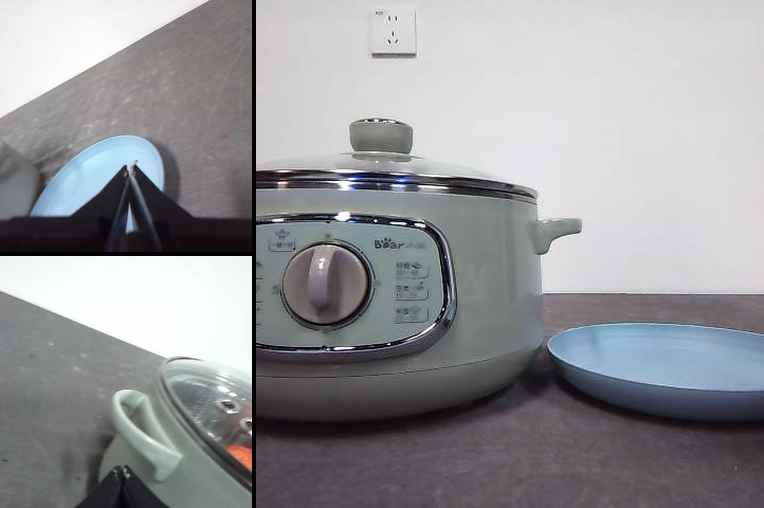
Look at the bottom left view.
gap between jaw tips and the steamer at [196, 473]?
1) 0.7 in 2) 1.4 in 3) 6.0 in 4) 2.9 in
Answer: 4)
